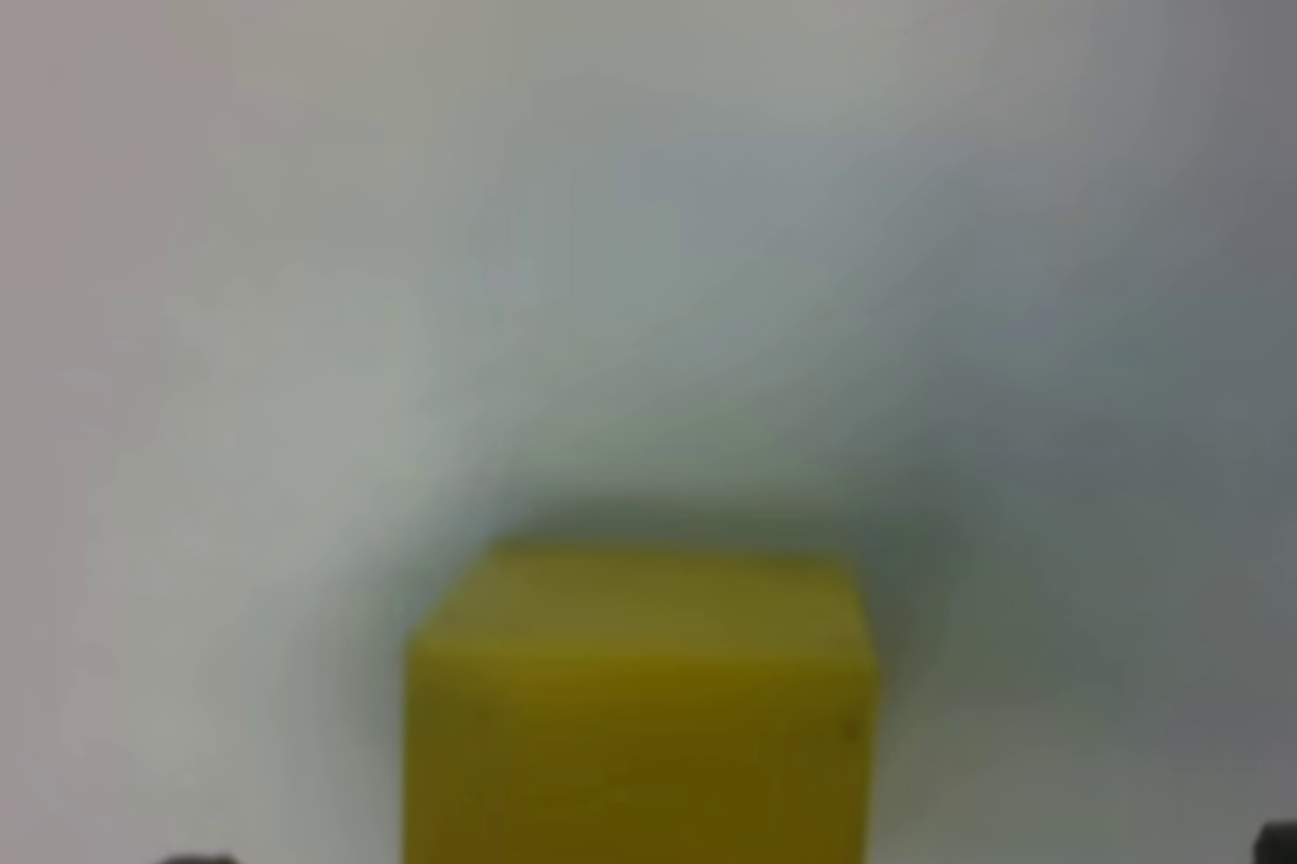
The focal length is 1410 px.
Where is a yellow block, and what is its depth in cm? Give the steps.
Position in the image: (638, 758)
Edge pixels: (406, 801), (862, 825)
Size in pixels = sqrt((862 - 406)**2 + (825 - 801)**2) = 457 px
Physical size ~ 3.8 cm
Distance = focal length * physical size / size in pixels = 1410 * 3.8 / 457 = 11.7 cm
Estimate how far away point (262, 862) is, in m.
0.166
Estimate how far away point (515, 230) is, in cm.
15.3
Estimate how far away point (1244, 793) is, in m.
0.160
